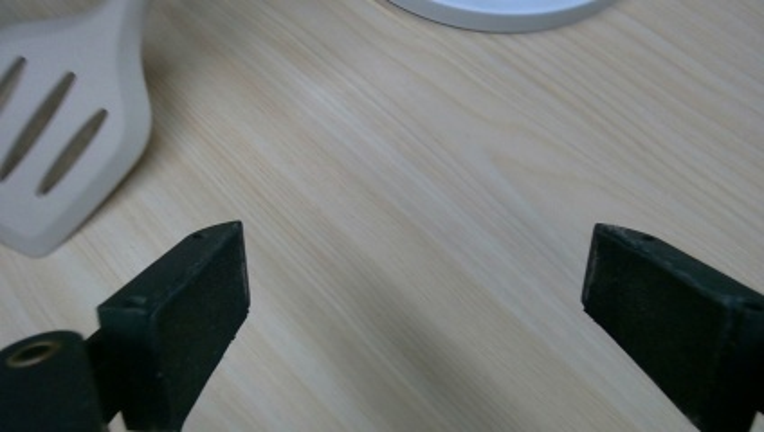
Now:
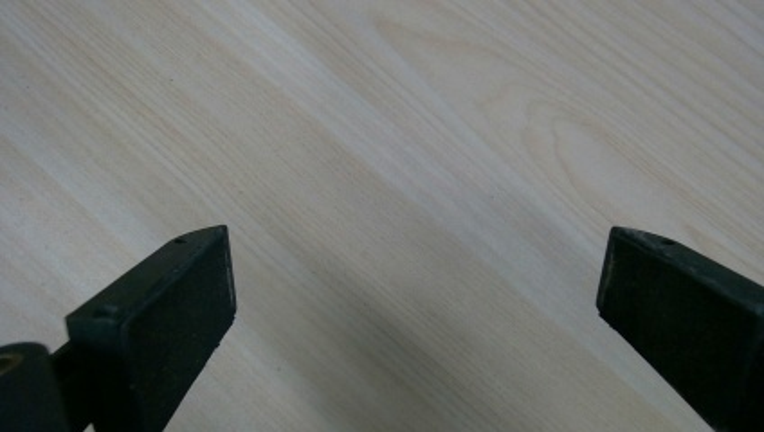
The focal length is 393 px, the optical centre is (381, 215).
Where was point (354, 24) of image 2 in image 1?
[472, 160]
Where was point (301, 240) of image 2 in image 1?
[431, 362]
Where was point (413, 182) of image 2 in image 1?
[529, 311]
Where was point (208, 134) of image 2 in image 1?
[350, 260]
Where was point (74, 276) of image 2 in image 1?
[242, 385]
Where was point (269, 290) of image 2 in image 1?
[403, 408]
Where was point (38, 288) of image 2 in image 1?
[215, 394]
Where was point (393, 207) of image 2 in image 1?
[512, 334]
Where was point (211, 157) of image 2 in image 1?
[353, 281]
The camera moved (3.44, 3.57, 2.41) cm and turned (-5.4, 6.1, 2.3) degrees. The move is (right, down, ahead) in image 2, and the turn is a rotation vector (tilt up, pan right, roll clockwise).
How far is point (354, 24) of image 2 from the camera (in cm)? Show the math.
Same point in image 1: (472, 160)
Lens distortion: small
Without the rotation = (472, 160) rotated by (5.4, -6.1, -2.3) degrees = (427, 120)
Disparity in y = 120 - 24 = 96 px
Pixels from centre = 120 - 215 = -95 px
Depth = (focal length * move down - pixels from centre * move ahead) / disparity = (393 * 3.57 - (-95) * 2.41) / 96 = (1403.01 - (-228.95)) / 96 = 1631.96 / 96 = 17.0 cm
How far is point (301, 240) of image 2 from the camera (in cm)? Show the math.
Same point in image 1: (431, 362)
Lens distortion: small
Without the rotation = (431, 362) rotated by (5.4, -6.1, -2.3) degrees = (393, 319)
Disparity in x = 393 - 301 = 92 px
Pixels from centre = 393 - 381 = 12 px
Depth = (focal length * move right - pixels from centre * move ahead) / disparity = (393 * 3.44 - 12 * 2.41) / 92 = (1351.92 - 28.92) / 92 = 1323 / 92 = 14.4 cm
